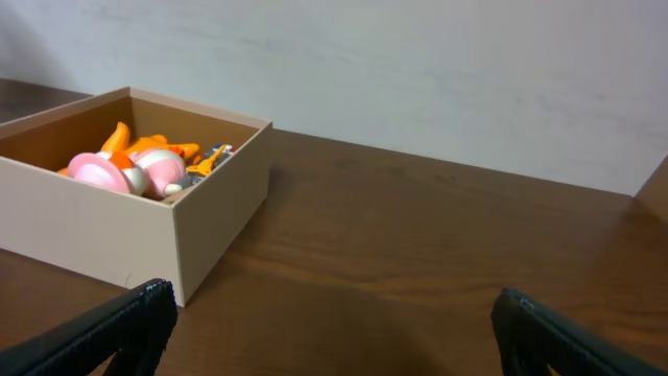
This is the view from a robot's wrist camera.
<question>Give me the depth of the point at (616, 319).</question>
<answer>344 mm.</answer>
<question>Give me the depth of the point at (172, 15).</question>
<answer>547 mm.</answer>
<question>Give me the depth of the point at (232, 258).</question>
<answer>331 mm.</answer>
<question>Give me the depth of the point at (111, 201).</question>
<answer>231 mm.</answer>
